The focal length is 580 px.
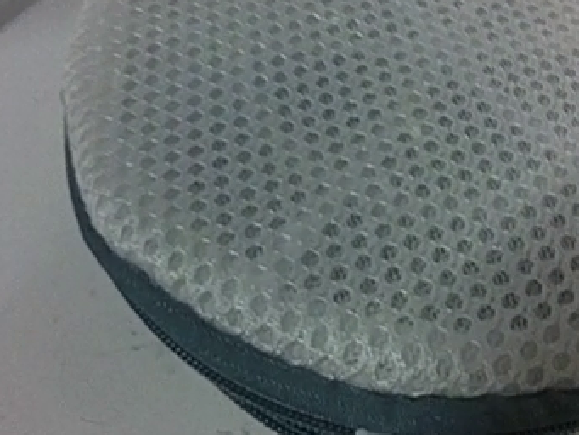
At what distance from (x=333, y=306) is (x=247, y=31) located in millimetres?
68

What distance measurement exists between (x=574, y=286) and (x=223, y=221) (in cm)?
6.5

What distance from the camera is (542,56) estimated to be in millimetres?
120

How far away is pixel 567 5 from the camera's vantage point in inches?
4.88

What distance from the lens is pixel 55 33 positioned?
0.406m

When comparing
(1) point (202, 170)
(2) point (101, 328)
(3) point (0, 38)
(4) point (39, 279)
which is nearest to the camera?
(1) point (202, 170)

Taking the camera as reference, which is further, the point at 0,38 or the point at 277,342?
the point at 0,38

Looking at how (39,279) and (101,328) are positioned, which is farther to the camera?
(39,279)

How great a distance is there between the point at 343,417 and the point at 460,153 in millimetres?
55

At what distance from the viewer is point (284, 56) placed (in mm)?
125

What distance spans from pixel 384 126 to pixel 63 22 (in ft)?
1.242

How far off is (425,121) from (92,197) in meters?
0.068

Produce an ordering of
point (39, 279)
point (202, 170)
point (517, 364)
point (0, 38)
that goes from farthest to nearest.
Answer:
point (0, 38) > point (39, 279) > point (202, 170) > point (517, 364)

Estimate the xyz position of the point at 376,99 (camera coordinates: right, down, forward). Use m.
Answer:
(0.018, -0.025, 0.119)

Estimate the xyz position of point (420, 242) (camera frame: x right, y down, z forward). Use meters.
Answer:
(0.023, 0.004, 0.102)

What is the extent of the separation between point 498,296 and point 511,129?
0.037 m

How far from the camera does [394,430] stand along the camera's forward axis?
89mm

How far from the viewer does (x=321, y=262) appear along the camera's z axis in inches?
3.96

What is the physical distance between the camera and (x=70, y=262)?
27.4cm

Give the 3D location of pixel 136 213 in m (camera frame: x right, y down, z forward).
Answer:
(-0.028, -0.001, 0.106)

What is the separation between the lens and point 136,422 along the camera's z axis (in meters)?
0.219

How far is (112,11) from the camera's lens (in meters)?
0.130
